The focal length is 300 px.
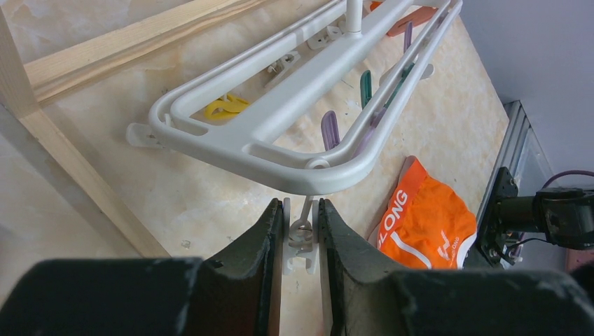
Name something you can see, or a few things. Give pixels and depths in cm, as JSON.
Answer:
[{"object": "white peg", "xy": [300, 241], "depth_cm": 13.3}]

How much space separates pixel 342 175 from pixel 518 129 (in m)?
0.727

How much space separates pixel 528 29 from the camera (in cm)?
59.8

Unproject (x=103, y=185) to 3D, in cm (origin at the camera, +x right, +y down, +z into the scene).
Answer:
(-12.6, 1.1, 19.0)

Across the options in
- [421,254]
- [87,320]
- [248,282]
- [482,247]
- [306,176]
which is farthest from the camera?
[482,247]

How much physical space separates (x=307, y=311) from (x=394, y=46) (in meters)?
0.369

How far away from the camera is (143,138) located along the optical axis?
225 mm

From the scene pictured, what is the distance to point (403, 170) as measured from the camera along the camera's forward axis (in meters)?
0.407

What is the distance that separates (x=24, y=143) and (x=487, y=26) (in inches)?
30.35

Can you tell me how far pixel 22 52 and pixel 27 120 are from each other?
0.056 m

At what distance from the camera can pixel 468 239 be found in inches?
17.95

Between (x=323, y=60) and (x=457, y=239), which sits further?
(x=457, y=239)

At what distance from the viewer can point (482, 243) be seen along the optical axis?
49.8 centimetres

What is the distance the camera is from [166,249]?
22.7 cm

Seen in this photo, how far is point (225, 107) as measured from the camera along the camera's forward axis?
24.6cm

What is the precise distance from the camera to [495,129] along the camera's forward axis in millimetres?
609

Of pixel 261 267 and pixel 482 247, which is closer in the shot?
pixel 261 267

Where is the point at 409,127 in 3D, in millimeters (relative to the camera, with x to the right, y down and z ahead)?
(153, -57, 431)
